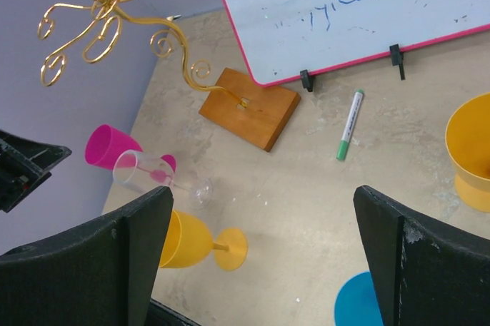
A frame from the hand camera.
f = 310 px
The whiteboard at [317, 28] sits 0.50 metres from the camera.
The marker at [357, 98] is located 0.41 metres from the end effector's fingertips.
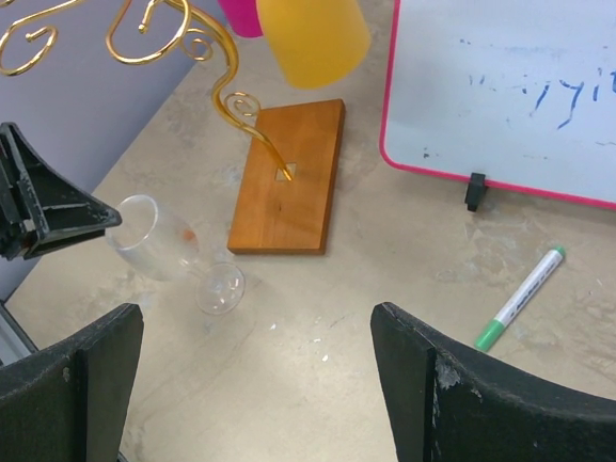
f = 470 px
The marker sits 0.43 metres from the camera.
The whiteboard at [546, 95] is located 0.39 metres from the end effector's fingertips.
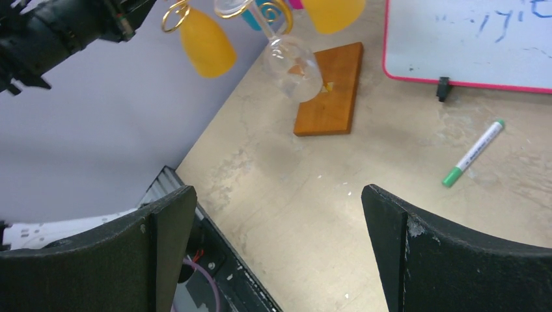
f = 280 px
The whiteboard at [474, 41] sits 0.40 metres from the camera.
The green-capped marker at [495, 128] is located 0.41 metres from the end effector's fingertips.
